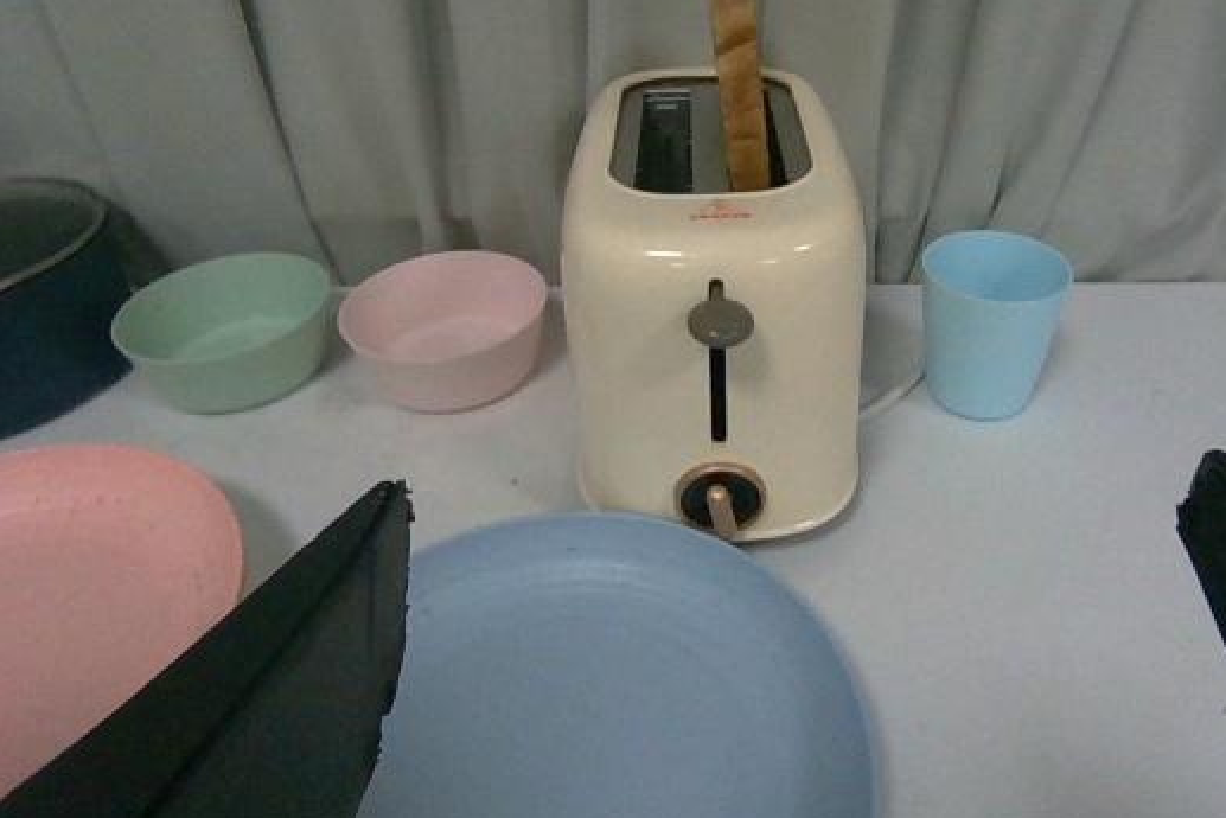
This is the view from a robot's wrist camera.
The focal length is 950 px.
At its longest, the blue cup measures roughly 4.0 inches.
From the camera's viewpoint, the closer of the blue cup and the blue plate near (610, 672) is the blue plate.
The distance between the lens and the bread slice is 15.8 inches.
The cream toaster near (714, 299) and the bread slice near (736, 24) are 5.0 inches apart.
